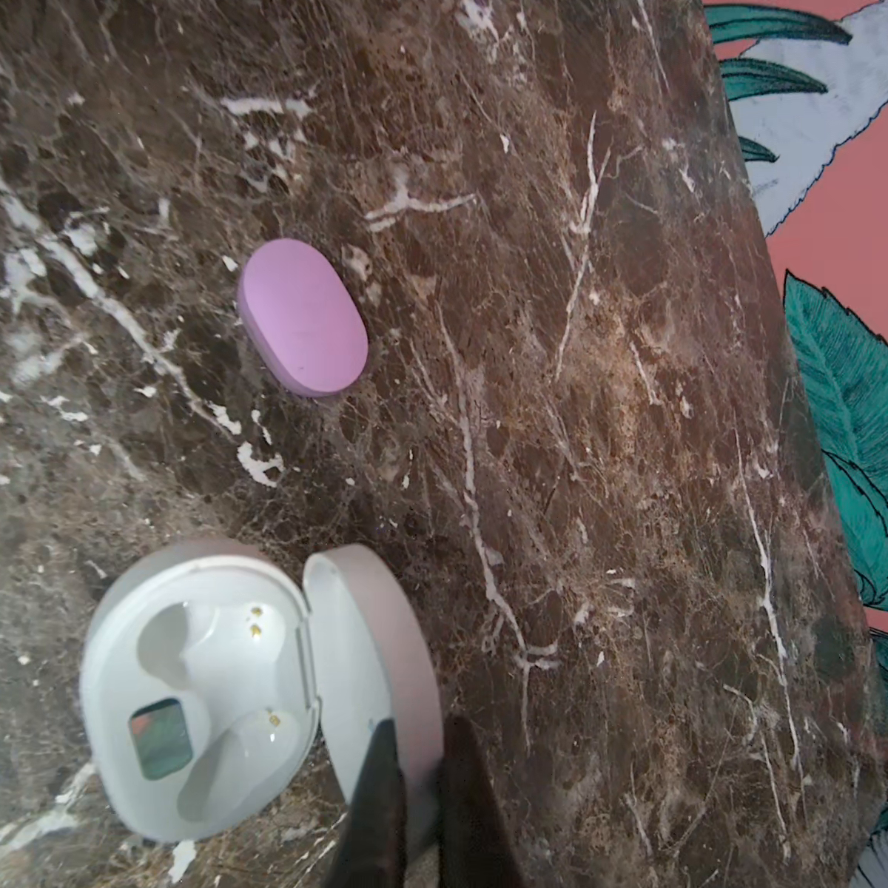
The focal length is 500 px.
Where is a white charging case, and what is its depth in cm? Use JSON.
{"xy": [256, 658], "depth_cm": 10.2}
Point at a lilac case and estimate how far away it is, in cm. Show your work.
Pixel: (300, 316)
Edge pixels: (256, 345), (346, 291)
Size in pixels = √((346 − 256)² + (345 − 291)²) = 105 px
Actual size ≈ 4.3 cm
Distance = focal length × actual size ÷ size in pixels = 500 × 4.3 ÷ 105 = 20.5 cm
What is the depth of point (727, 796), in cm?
36.4
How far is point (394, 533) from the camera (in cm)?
24.0
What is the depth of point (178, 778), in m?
0.098
